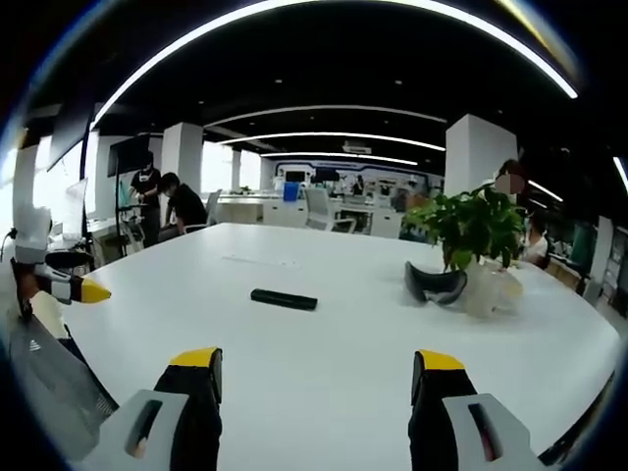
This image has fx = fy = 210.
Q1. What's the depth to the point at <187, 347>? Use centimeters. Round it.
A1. 27 cm

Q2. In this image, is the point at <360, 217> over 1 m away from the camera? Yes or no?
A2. Yes

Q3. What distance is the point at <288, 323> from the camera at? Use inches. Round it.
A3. 15 in

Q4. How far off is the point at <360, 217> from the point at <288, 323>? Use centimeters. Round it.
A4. 246 cm

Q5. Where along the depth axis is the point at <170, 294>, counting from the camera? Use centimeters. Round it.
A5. 41 cm

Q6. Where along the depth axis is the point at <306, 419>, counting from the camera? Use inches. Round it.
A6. 7 in

